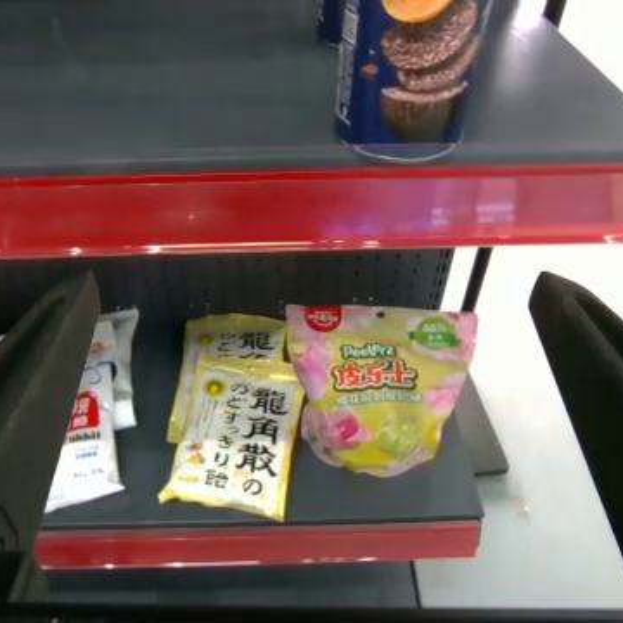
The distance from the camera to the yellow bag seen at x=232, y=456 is 62 cm.
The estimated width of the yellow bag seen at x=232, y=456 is 12 cm.
